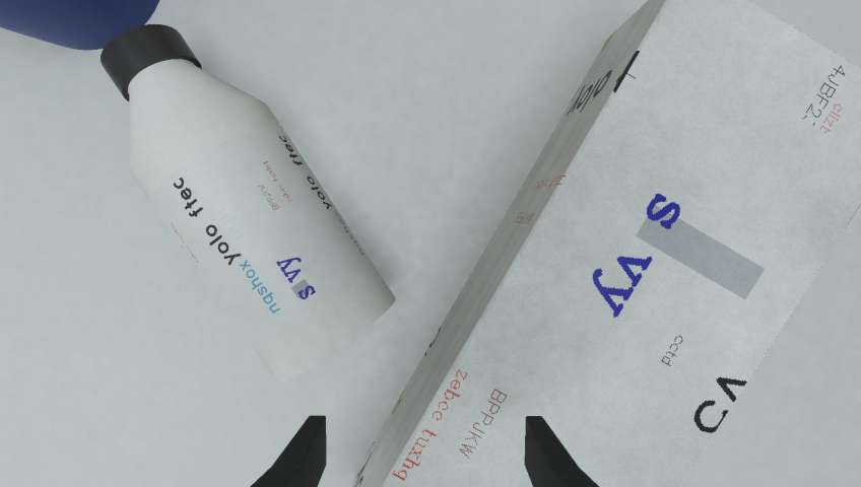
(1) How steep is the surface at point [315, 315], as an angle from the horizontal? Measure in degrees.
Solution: approximately 15 degrees
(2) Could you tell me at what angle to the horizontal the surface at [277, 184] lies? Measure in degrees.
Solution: approximately 45 degrees
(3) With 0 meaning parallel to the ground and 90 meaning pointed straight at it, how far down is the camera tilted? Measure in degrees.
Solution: approximately 86 degrees
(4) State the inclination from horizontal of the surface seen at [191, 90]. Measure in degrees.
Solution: approximately 43 degrees
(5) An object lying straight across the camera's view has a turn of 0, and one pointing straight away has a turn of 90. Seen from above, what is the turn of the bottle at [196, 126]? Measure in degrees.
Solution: approximately 57 degrees
